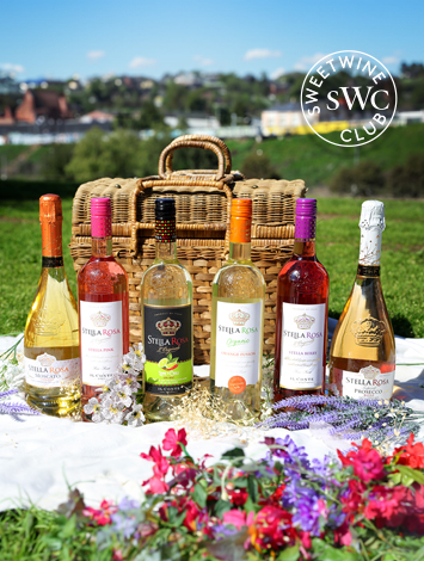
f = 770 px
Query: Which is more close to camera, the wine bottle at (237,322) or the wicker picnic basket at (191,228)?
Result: The wine bottle
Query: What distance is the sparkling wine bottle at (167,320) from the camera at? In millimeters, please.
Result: Approx. 1048 mm
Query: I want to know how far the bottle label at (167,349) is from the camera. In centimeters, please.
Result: Approx. 105.5 cm
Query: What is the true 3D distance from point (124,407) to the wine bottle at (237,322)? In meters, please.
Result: Approx. 0.201 m
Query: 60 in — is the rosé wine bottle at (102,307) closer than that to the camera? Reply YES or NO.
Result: YES
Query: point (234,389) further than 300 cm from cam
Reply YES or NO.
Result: NO
